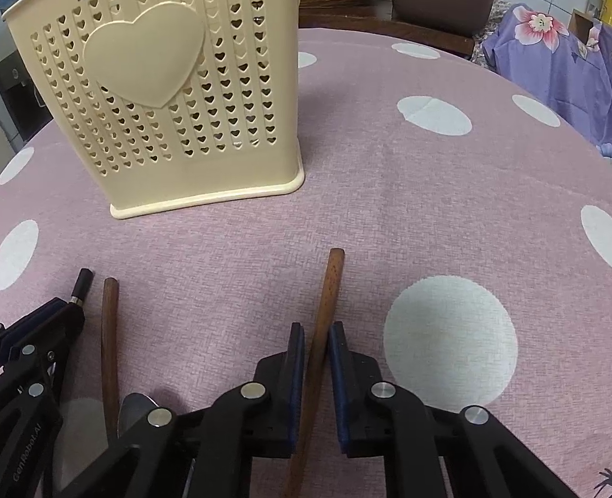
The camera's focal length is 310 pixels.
[request] Check whether the spot at pixel (x=514, y=357) lies at a greater depth than the spot at pixel (x=326, y=192).
[reply] no
[request] Give me the depth of the spot at pixel (x=449, y=301).
[reply] approximately 13.5 cm
[request] Tell me the distance from the viewpoint to the spot at pixel (x=545, y=179).
[reply] approximately 18.8 cm
[request] Which is farther out, the spot at pixel (x=330, y=346) or the spot at pixel (x=150, y=309)?
[reply] the spot at pixel (x=150, y=309)
[request] Compute the depth of the spot at pixel (x=336, y=120) in camera coordinates.
[reply] approximately 22.5 cm
[request] How far is the spot at pixel (x=150, y=309) from the spot at pixel (x=514, y=357)?
[reply] approximately 18.3 cm
